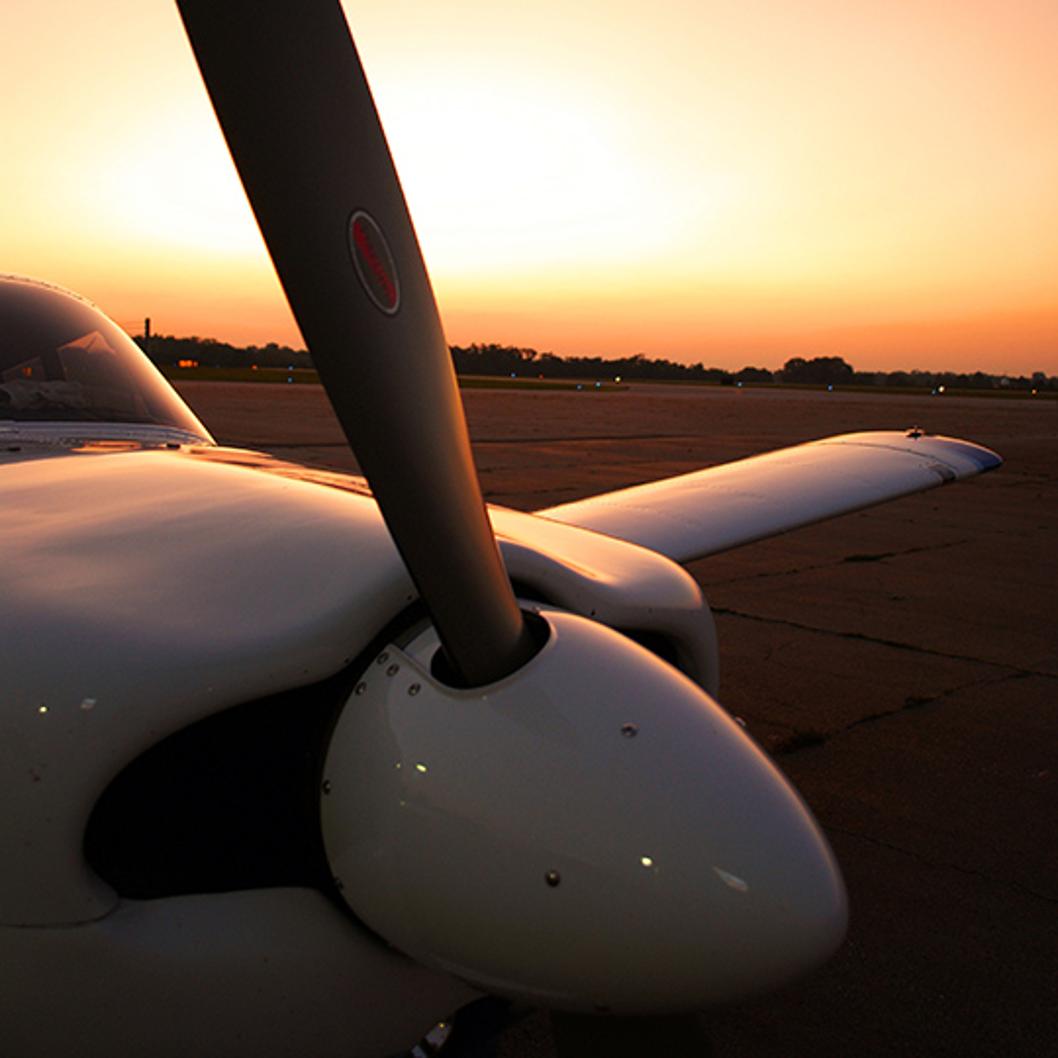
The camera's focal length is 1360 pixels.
**size check: the nose cone at column 578, row 833 or the red decal on propeller at column 375, row 261, which wins?**
nose cone

**How far does the nose cone at column 578, row 833 sit from the red decal on propeller at column 375, row 261 in centimetres? Leave out the unit.**
39.4

**How far back from the lens is the red decal on propeller at column 375, row 261 in centimetres? Leave out the unit.**
87.6

